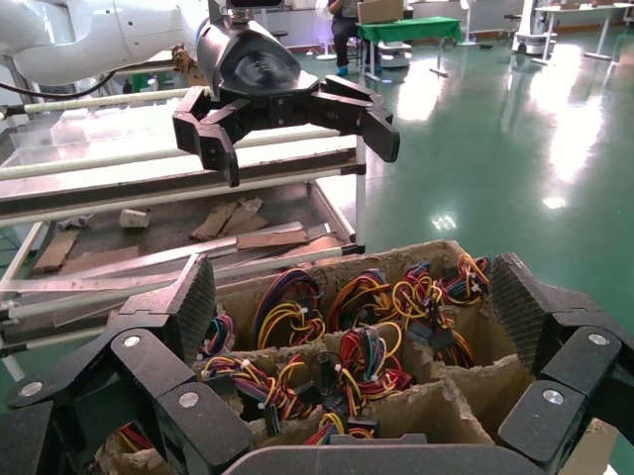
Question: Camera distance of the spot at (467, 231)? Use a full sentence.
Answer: From the look of it, the spot at (467, 231) is 2.23 m from the camera.

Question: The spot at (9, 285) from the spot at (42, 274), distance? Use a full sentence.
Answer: The distance separating the spot at (9, 285) and the spot at (42, 274) is roughly 0.13 m.

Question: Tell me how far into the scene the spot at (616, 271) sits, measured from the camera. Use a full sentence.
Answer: The spot at (616, 271) has a depth from the camera of 1.89 m.

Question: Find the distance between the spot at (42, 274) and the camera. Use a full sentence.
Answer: The camera sees the spot at (42, 274) at a depth of 1.41 m.

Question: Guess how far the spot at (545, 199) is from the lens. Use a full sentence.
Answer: In this image, the depth of the spot at (545, 199) is roughly 2.46 m.

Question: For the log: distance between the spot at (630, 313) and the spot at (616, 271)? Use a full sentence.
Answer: The distance from the spot at (630, 313) to the spot at (616, 271) is 0.28 m.

